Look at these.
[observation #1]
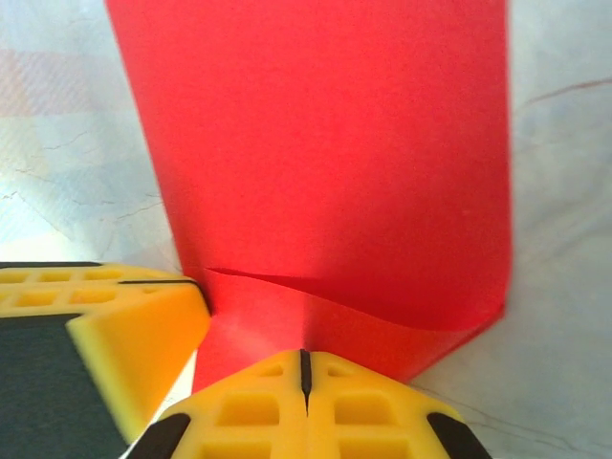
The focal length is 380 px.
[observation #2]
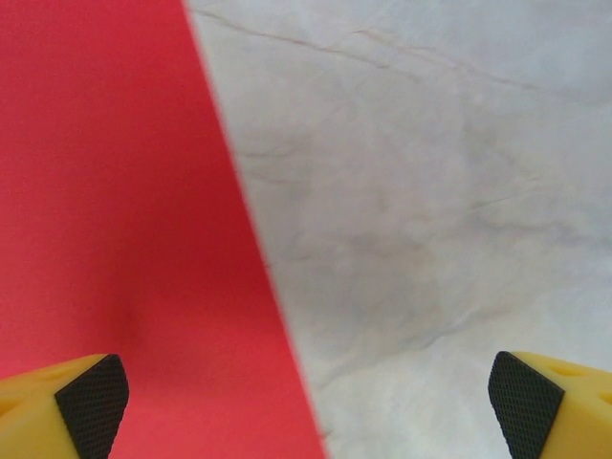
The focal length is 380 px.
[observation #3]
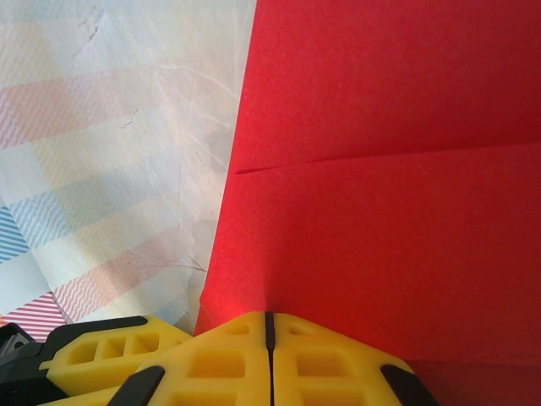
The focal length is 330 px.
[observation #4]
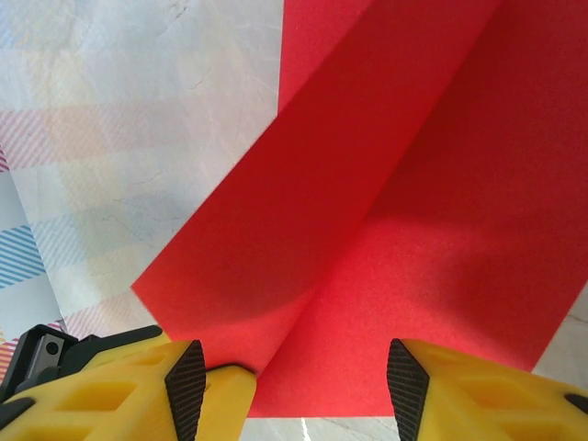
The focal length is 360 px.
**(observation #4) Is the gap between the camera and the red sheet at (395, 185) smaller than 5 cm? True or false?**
false

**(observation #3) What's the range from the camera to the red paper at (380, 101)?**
4.7 cm

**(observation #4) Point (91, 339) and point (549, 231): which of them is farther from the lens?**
point (91, 339)

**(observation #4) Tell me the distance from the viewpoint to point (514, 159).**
7.8 cm

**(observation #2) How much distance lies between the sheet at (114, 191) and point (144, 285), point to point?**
2.7 cm

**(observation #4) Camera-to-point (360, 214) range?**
10.4 cm

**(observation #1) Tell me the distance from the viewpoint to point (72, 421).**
8.4 cm

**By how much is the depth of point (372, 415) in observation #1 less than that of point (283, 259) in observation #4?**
3.2 cm

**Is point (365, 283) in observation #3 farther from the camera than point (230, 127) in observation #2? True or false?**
false

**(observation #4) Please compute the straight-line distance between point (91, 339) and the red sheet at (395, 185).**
13.9 cm

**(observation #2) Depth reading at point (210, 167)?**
10.1 cm

